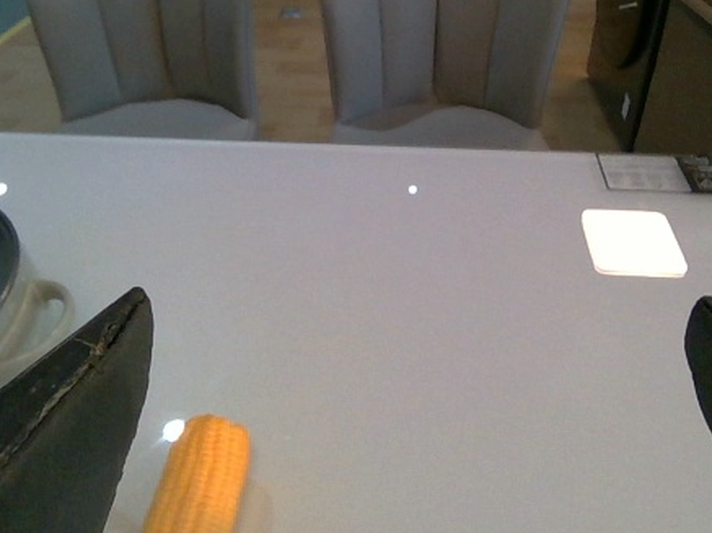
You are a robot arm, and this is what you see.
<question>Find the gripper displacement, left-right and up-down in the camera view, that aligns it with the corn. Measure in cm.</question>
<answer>10.5 centimeters left, 27.7 centimeters down.</answer>
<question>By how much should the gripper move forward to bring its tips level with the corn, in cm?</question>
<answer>13.9 centimeters.</answer>
